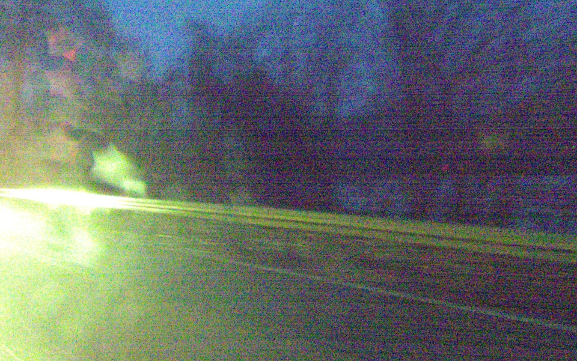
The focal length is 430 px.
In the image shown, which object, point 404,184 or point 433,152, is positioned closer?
point 404,184

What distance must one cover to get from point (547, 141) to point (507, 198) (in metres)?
3.68

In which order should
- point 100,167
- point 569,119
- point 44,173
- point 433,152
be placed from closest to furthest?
point 569,119, point 433,152, point 100,167, point 44,173

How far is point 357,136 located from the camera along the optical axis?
37.2 meters

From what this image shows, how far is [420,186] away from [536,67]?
30.6 feet

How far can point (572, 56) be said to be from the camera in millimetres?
24740

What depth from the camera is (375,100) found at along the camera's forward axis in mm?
29794

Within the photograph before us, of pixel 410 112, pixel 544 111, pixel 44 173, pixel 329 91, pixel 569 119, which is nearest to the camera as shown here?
pixel 544 111

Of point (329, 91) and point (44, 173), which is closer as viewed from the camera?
point (329, 91)

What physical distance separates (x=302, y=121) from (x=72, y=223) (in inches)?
1177

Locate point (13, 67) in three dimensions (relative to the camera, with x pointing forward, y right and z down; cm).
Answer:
(2505, -1707, -679)

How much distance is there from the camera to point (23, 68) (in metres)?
26.3

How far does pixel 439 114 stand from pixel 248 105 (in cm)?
2156

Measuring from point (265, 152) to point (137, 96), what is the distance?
3142 centimetres

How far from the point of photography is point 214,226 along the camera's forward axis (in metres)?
11.1

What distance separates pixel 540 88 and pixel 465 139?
8.79m

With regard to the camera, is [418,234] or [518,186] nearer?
[518,186]

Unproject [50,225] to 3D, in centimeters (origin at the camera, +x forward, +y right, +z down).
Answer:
(1102, -636, 116)

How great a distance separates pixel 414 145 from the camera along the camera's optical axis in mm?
28149

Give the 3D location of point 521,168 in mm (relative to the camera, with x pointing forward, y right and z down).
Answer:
(25607, 13374, -683)

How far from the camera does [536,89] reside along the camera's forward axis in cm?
2528

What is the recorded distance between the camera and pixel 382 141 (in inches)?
1037

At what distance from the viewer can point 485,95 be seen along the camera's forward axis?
1112 inches
